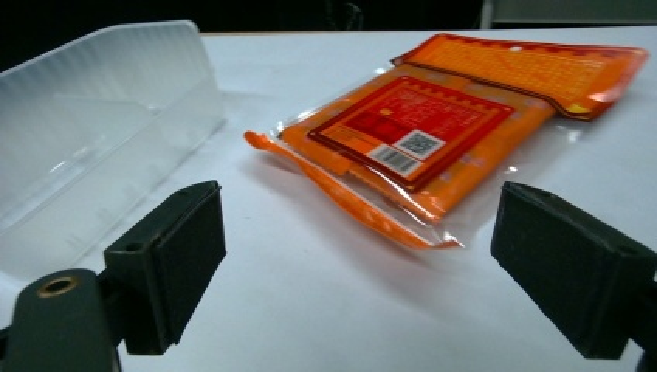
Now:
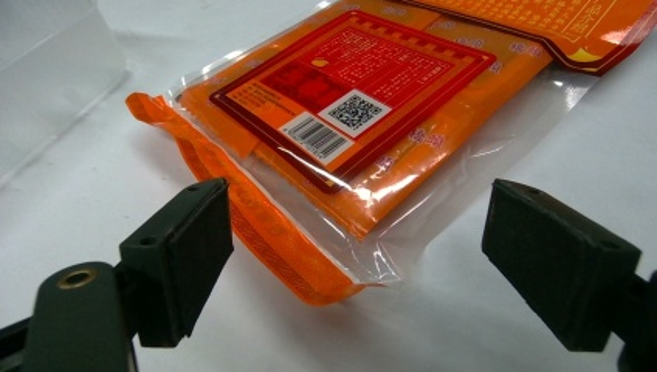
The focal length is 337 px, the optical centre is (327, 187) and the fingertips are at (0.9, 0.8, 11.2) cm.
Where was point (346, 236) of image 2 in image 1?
[423, 222]
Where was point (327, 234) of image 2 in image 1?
[410, 221]
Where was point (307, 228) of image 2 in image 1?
[395, 217]
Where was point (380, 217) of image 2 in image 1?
[447, 209]
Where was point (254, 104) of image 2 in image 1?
[344, 139]
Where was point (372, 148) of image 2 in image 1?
[435, 166]
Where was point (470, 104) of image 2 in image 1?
[500, 139]
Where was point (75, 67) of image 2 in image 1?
[196, 114]
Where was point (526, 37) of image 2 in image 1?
[534, 96]
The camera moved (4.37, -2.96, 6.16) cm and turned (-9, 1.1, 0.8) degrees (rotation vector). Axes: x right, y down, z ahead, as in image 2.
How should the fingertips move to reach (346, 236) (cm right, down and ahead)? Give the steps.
Match in image 1: (423, 222)
Lens distortion: small
Corrected for the turn = (423, 222) rotated by (9, -1.1, -0.8) degrees = (416, 168)
Disparity in x = 416 - 346 = 70 px
Pixels from centre = 416 - 327 = 89 px
Depth = (focal length * move right - pixels from centre * move ahead) / disparity = (337 * 4.37 - 89 * 6.16) / 70 = (1472.69 - 548.24) / 70 = 924.45 / 70 = 13.2 cm
Right of the camera = (x - centre x) * depth / focal length = (346 - 327) * 13.2 / 337 = 0.7 cm
Down from the camera = (y - centre y) * depth / focal length = (236 - 187) * 13.2 / 337 = 1.9 cm
Offset = (right, down, depth) - fingertips = (0.7, 1.9, 13.2) - (0.9, 0.8, 11.2) = (-0.2, 1.1, 2.0) cm
Would the fingertips close on that exact spot? no
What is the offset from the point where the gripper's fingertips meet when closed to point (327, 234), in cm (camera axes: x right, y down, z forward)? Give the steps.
Match in image 1: (410, 221)
Lens distortion: small
Corrected for the turn = (410, 221) rotated by (9, -1.1, -0.8) degrees = (403, 167)
Disparity in x = 403 - 327 = 76 px
Pixels from centre = 403 - 327 = 76 px
Depth = (focal length * move right - pixels from centre * move ahead) / disparity = (337 * 4.37 - 76 * 6.16) / 76 = (1472.69 - 468.16) / 76 = 1004.53 / 76 = 13.2 cm
Right of the camera = (x - centre x) * depth / focal length = (327 - 327) * 13.2 / 337 = 0.0 cm
Down from the camera = (y - centre y) * depth / focal length = (234 - 187) * 13.2 / 337 = 1.8 cm
Offset = (right, down, depth) - fingertips = (0.0, 1.8, 13.2) - (0.9, 0.8, 11.2) = (-0.9, 1.0, 2.0) cm
Would the fingertips close on that exact spot? no
